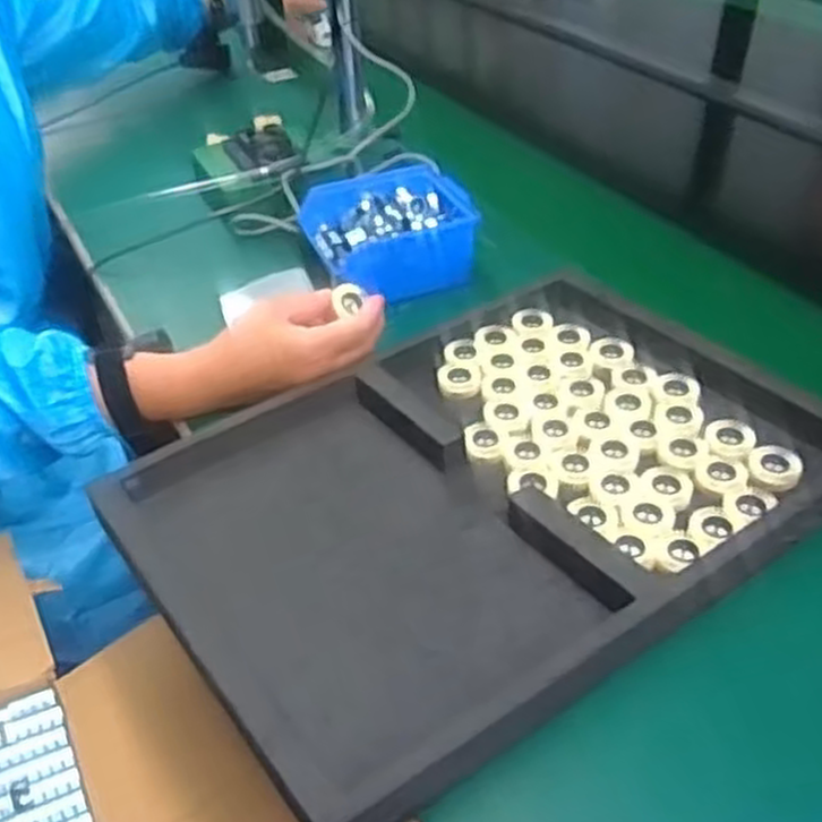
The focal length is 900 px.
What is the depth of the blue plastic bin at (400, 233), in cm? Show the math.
Endpoints: (297, 220), (481, 220)
Actual size ≈ 16.2 cm
Apparent size = 481 - 297 = 184 px
Distance = focal length * actual size / apparent size = 900 * 16.2 / 184 = 79.2 cm
